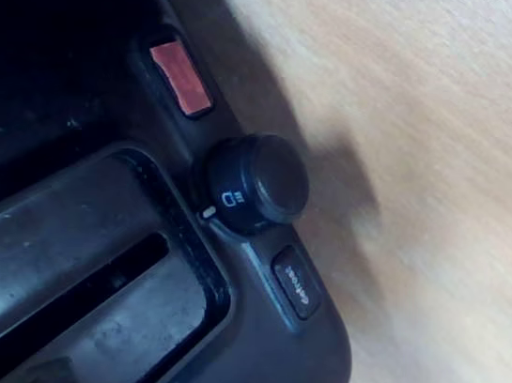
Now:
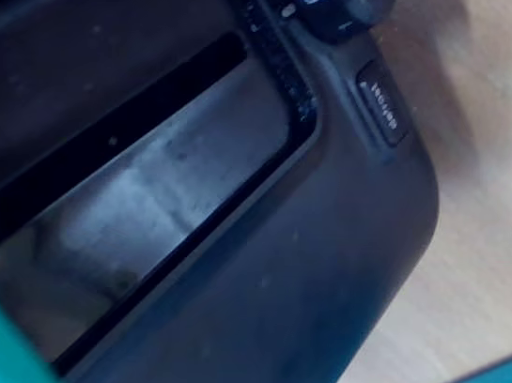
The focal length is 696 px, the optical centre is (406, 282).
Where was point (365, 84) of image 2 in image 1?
[280, 267]
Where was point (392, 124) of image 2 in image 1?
[304, 300]
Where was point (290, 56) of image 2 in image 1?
[210, 251]
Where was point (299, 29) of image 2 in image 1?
[219, 226]
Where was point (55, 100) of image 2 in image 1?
out of view
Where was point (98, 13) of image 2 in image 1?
[31, 234]
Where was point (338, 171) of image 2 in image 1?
[250, 345]
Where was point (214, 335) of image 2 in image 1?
out of view
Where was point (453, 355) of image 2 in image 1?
out of view
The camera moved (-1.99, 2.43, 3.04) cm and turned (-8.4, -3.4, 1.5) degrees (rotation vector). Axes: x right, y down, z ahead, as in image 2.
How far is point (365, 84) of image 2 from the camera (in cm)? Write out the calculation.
In image 1: (280, 267)
Lens distortion: small
Corrected for the turn = (280, 267) rotated by (8.4, 3.4, -1.5) degrees = (319, 167)
Shift in y = 167 - 84 = 83 px
Pixels from centre = 167 - 282 = -115 px
Depth = (focal length * move down - pixels from centre * move ahead) / shift = (696 * 2.43 - (-115) * 3.04) / 83 = (1691.28 - (-349.6)) / 83 = 2040.88 / 83 = 24.6 cm
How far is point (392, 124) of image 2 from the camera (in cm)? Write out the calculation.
In image 1: (304, 300)
Lens distortion: small
Corrected for the turn = (304, 300) rotated by (8.4, 3.4, -1.5) degrees = (345, 200)
Shift in y = 200 - 124 = 76 px
Pixels from centre = 200 - 282 = -82 px
Depth = (focal length * move down - pixels from centre * move ahead) / shift = (696 * 2.43 - (-82) * 3.04) / 76 = (1691.28 - (-249.28)) / 76 = 1940.56 / 76 = 25.5 cm
